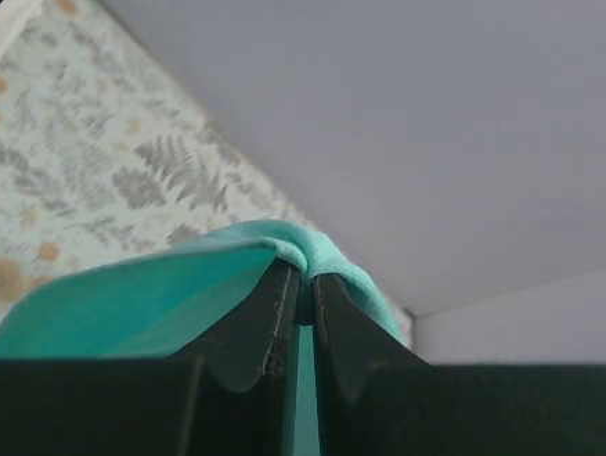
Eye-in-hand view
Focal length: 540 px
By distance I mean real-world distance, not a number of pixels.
Checking: how far is point x=414, y=326 from point x=123, y=171? Answer: Approximately 71.7 centimeters.
From this vantage point, how far off is point x=123, y=171? Answer: It's about 61.8 centimeters away.
Is point x=140, y=185 or point x=324, y=363 the nearer one? Answer: Point x=324, y=363 is nearer the lens.
